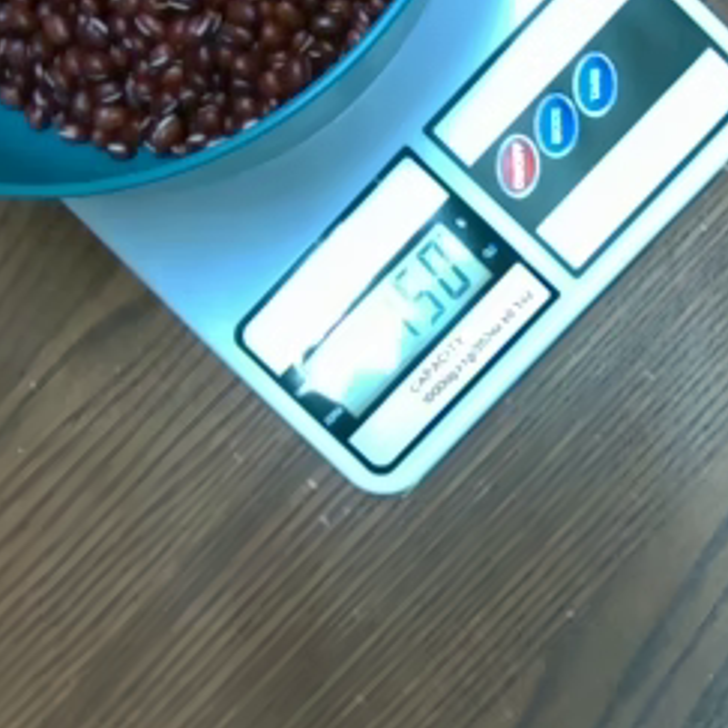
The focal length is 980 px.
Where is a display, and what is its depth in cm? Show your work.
Position in the image: (435, 280)
Edge pixels: (322, 394), (466, 250)
Span in pixels = √((466 - 322)² + (394 - 250)²) = 204 px
Real span ≈ 5.3 cm
Depth = focal length · real span / span in pixels = 980 · 5.3 / 204 = 25.5 cm
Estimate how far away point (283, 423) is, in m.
0.28
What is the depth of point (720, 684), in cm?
26.2
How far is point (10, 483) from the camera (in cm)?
28.3
